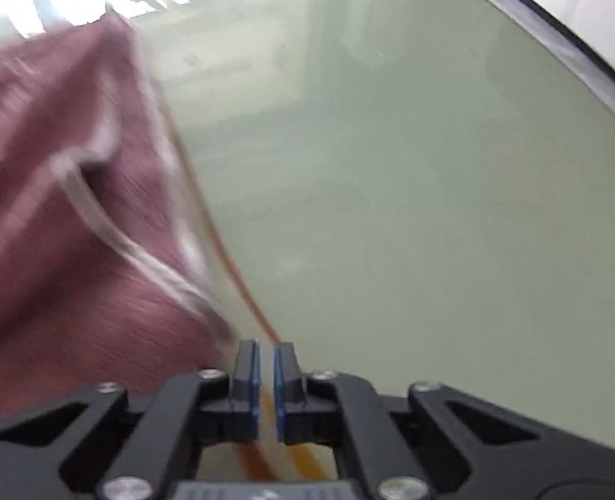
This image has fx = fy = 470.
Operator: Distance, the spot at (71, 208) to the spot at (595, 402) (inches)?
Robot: Looks like 10.5 inches.
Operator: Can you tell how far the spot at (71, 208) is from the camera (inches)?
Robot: It's roughly 7.8 inches from the lens.
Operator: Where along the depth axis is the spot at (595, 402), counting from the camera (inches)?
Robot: Somewhere near 7.5 inches.
